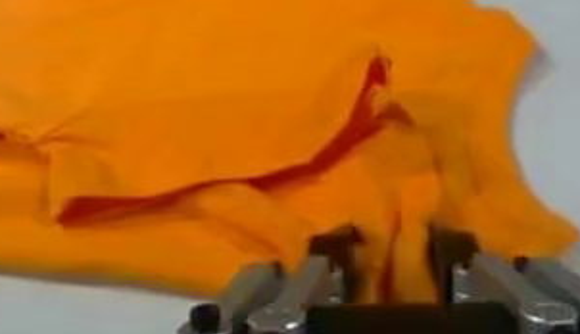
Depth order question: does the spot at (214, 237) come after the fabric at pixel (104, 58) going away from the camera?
No.
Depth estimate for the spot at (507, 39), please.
About 34.1 centimeters from the camera.
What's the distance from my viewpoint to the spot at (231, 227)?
Roughly 25.7 centimeters from the viewpoint.
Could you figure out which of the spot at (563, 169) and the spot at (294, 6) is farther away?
The spot at (294, 6).
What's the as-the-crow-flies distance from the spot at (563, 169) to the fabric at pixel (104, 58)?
Roughly 25.6 centimeters in a straight line.
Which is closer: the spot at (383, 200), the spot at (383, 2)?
The spot at (383, 200) sits closer.
